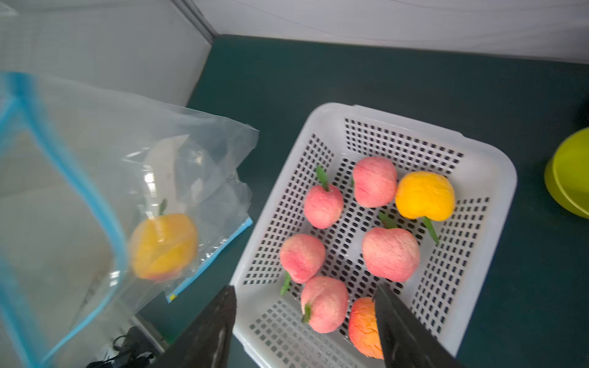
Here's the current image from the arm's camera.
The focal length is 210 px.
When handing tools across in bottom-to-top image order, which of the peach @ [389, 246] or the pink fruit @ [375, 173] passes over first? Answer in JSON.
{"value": "the peach"}
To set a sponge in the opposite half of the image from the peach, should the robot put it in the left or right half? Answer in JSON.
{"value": "left"}
